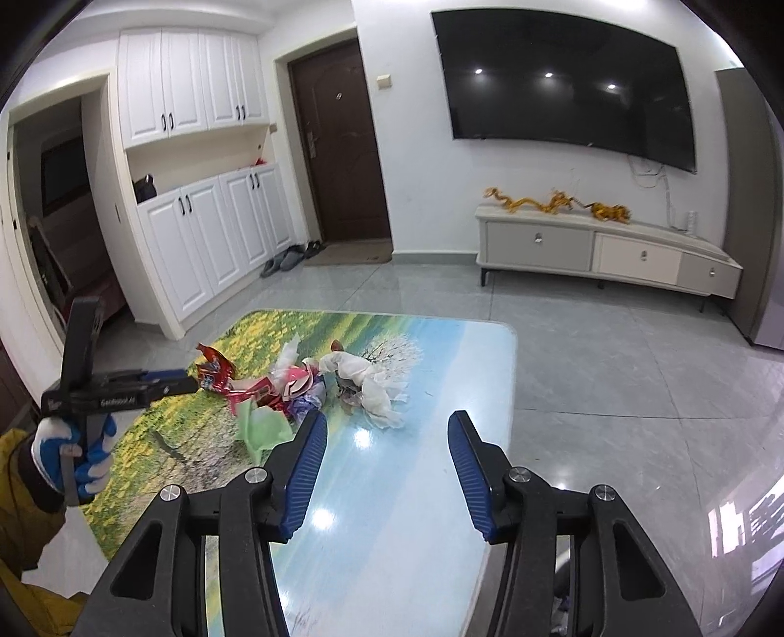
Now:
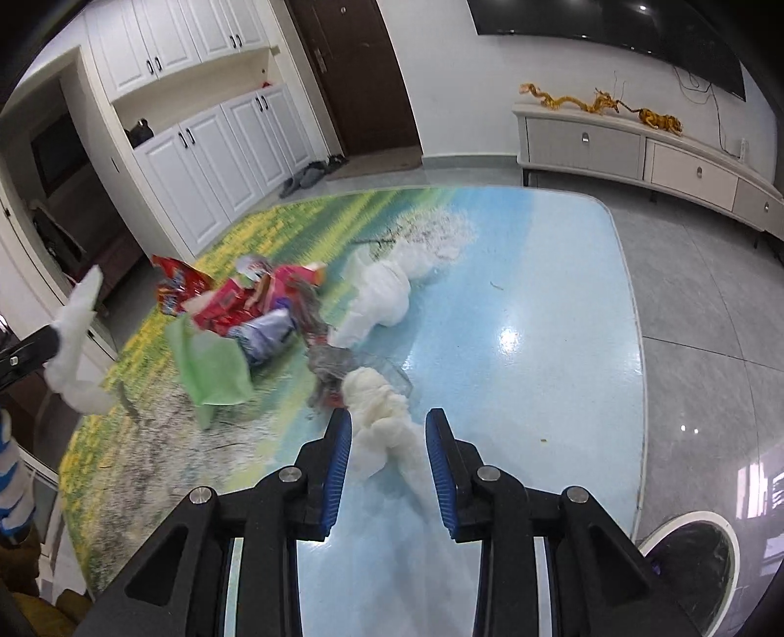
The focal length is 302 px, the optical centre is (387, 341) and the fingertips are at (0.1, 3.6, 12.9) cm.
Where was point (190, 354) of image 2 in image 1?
[251, 420]
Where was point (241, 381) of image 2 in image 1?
[284, 435]
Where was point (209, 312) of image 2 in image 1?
[260, 394]
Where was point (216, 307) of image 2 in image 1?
[266, 392]
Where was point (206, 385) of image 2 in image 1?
[257, 439]
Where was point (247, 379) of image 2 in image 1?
[289, 434]
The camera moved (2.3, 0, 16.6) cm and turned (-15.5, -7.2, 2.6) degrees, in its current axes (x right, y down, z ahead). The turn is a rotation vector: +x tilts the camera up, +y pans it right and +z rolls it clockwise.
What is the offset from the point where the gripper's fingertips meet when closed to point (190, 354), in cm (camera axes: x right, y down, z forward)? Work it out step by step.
In image 1: (251, 420)
Lens distortion: too large to triangulate
Depth: about 17.5 cm
Right of the camera: about -13.4 cm
Down from the camera: about 0.9 cm
Offset = (right, down, depth) - fingertips = (-13.4, 0.9, 17.5) - (0.1, 3.6, 12.9) = (-13.5, -2.7, 4.6) cm
Would closing now pinch that exact spot? no
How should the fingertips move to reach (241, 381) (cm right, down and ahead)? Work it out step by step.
In image 1: (284, 435)
Lens distortion: small
Corrected for the turn = (284, 435) rotated by (15.5, 7.2, -2.6) degrees = (331, 352)
Parallax in x = 331 - 241 = 90 px
Pixels from centre = 331 - 387 = -56 px
Depth = (focal length * move right - pixels from centre * move ahead) / parallax = (302 * 2.3 - (-56) * 16.6) / 90 = (694.6 - (-929.6)) / 90 = 1624.2 / 90 = 18.0 cm
Right of the camera: about -9.5 cm
Down from the camera: about 2.6 cm
Offset = (right, down, depth) - fingertips = (-9.5, 2.6, 18.0) - (0.1, 3.6, 12.9) = (-9.6, -1.0, 5.1) cm
Would closing now pinch that exact spot? no
